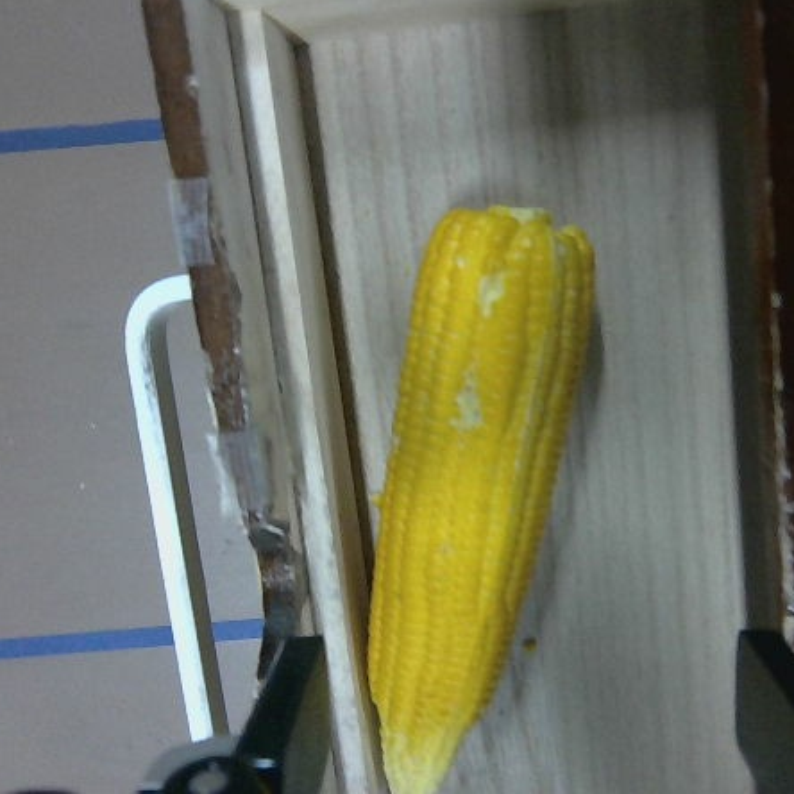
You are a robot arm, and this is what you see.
**which way to nudge the arm for the silver bent handle seen at (145, 329), left or right**
Left

**Compute the distance along the gripper's forward axis from the finger tips to the silver bent handle seen at (145, 329). Use centimetres.**
9 cm

**Looking at the wrist feed, should the fingers be moved up or down to point at the silver bent handle seen at (145, 329)?**
Up

